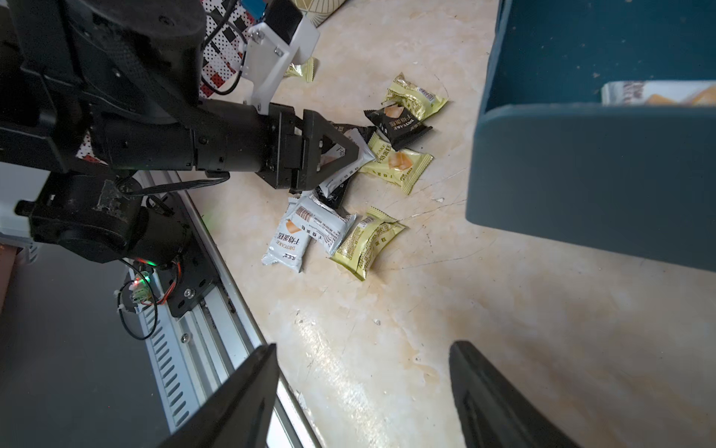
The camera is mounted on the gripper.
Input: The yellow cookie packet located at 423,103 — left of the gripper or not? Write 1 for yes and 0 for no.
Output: 0
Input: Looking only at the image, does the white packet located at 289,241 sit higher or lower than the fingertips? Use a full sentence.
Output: The white packet located at 289,241 is higher in the image.
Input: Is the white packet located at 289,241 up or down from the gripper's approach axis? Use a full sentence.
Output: In the gripper's own frame, pointing straight at the white packet located at 289,241 requires the gripper to move down.
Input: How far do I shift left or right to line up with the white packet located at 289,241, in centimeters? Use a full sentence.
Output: The arm's lateral step to align the jaws with the white packet located at 289,241 is 8.9 cm to the left.
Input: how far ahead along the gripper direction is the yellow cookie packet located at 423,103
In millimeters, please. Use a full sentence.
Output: Projected onto the approach axis, the distance from the fingertips to the yellow cookie packet located at 423,103 comes to 286 mm.
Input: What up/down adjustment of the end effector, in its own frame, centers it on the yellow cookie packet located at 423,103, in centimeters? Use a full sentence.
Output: The up/down move of the end effector in its own frame that lines it up with the yellow cookie packet located at 423,103 is 7.0 cm up.
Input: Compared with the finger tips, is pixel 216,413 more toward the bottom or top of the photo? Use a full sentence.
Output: Pixel 216,413 is nearer the bottom of the photo than the finger tips.
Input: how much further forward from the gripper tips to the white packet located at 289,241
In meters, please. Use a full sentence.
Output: The forward distance from the fingertips along the tool axis to the white packet located at 289,241 is 0.203 m.
